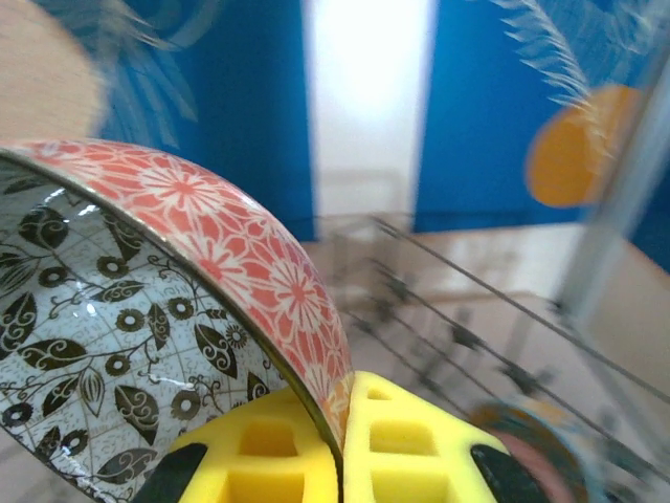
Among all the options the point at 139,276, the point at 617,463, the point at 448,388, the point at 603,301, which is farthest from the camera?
the point at 603,301

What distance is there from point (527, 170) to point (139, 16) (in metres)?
0.47

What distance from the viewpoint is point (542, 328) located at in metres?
0.59

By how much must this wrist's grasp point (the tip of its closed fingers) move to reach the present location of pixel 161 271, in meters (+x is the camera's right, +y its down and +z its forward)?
(-0.056, -0.027, 0.037)

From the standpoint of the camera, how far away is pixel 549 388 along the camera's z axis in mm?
514

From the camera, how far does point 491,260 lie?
61.1cm

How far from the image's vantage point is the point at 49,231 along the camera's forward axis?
11.2 cm

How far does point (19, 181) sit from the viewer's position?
3.83 inches

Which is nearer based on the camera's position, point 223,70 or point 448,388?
point 223,70

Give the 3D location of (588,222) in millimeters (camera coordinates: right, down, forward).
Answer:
(362, -41, 577)

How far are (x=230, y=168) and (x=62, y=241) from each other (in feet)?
1.25

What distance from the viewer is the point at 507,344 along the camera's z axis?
1.879 ft

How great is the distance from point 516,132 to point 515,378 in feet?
0.94

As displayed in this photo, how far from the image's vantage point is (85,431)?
0.13 m

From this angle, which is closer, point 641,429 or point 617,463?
point 617,463

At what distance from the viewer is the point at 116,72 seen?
41.1cm

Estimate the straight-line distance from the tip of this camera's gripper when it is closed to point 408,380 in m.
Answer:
0.43

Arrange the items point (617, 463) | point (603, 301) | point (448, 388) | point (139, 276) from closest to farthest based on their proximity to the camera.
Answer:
point (139, 276), point (617, 463), point (448, 388), point (603, 301)

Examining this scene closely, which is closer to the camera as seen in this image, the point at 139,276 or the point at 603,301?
the point at 139,276

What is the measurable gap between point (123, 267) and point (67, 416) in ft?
0.16

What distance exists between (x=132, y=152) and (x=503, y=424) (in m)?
0.37

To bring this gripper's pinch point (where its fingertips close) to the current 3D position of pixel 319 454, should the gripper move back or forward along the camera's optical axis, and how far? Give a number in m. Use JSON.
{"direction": "back", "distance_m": 0.033}

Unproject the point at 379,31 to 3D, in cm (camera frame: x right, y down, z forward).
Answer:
(4.7, -22.1, 41.2)

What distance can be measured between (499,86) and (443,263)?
25.1 cm

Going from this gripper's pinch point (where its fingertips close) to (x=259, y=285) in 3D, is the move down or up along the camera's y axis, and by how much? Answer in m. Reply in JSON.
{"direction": "up", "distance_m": 0.028}

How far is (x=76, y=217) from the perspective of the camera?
0.11 m

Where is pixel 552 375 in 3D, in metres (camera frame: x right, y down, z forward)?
(0.285, 0.161, 0.530)
